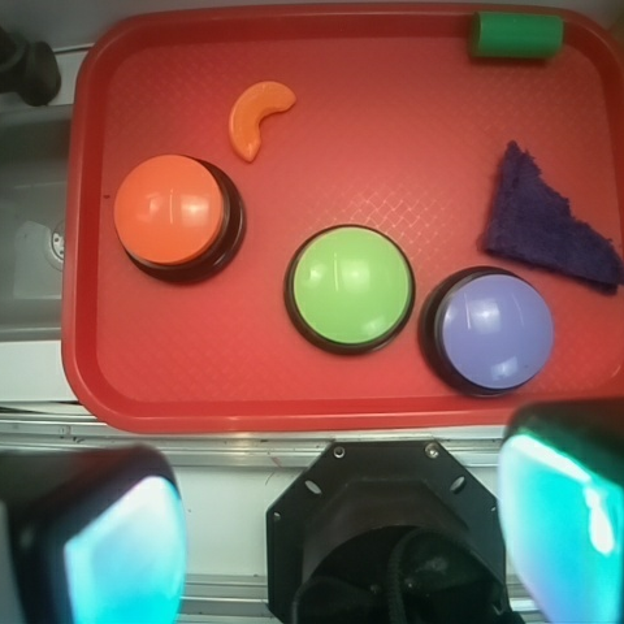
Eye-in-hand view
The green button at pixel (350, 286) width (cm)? The green button at pixel (350, 286): about 8 cm.
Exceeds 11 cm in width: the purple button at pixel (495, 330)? No
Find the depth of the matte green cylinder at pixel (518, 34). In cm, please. Looks like 29 cm.
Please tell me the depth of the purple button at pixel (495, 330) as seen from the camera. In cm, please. Somewhere near 26 cm.
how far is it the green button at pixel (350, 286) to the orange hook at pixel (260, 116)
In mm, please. Around 140 mm, point to point.
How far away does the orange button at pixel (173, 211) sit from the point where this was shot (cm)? Maybe 26 cm.
